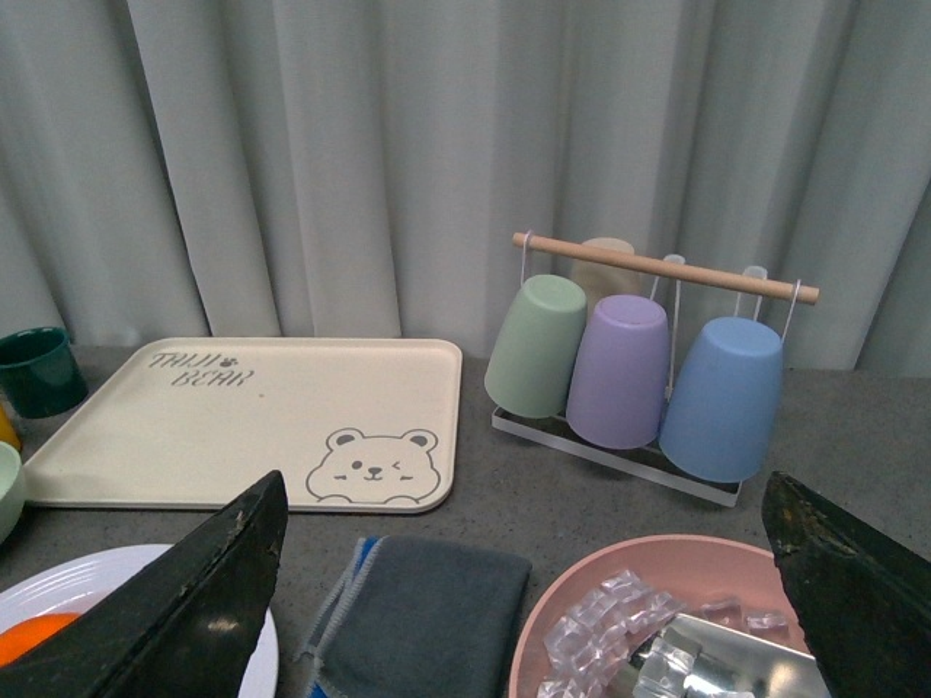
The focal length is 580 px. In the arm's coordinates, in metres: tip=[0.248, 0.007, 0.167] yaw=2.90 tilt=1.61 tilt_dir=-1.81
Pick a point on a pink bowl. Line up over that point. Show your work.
Pink bowl: pixel (700, 567)
Going straight down, the gripper lands: below the picture
Gap right in the picture ≈ 0.118 m
Gap up in the picture ≈ 0.156 m
Picture right, in the arm's axes = (cos(yaw), sin(yaw)) = (cos(2.90), sin(2.90)) = (-0.971, 0.239)
Picture up, in the arm's axes = (-sin(yaw), cos(yaw)) = (-0.239, -0.971)
Move = gap right × picture right + gap up × picture up = 0.118 × (-0.971, 0.239) + 0.156 × (-0.239, -0.971) = (-0.152, -0.123) m
Target = tip + move = (0.248, 0.007) + (-0.152, -0.123) = (0.096, -0.116) m
Distance to move = √((-0.152)² + (-0.123)²) = 0.196 m
Lined up before moving (within 0.02 m)? 0.196 ≥ 0.02, so no
